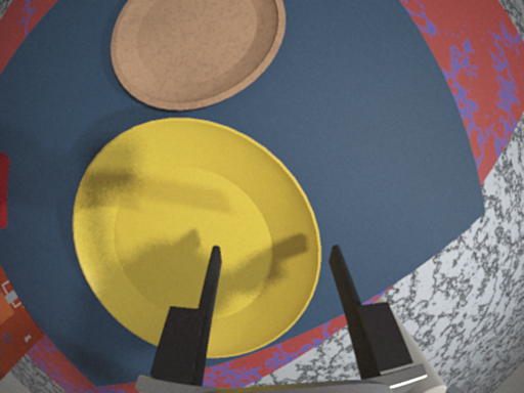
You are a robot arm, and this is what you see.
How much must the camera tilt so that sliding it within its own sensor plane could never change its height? 12°
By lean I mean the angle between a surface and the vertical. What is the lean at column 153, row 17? 90°
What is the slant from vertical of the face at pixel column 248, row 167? 63°
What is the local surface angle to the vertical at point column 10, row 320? 0°
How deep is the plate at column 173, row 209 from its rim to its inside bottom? 1.7 centimeters
